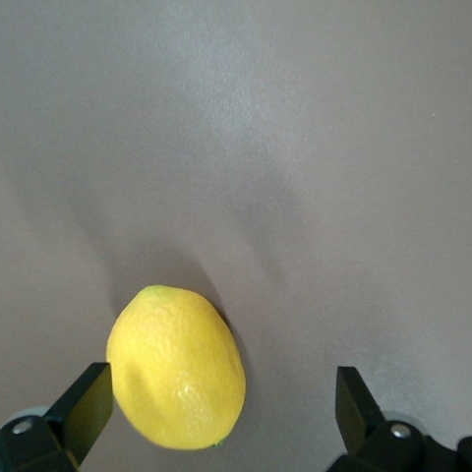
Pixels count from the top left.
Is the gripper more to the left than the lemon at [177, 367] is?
No
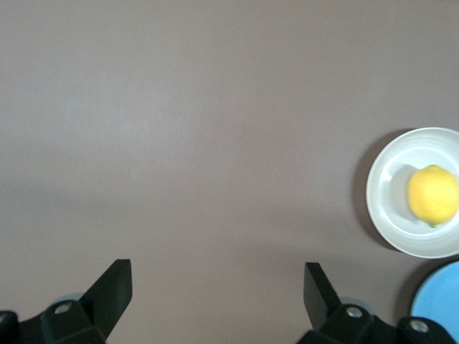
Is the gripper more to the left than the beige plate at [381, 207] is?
Yes
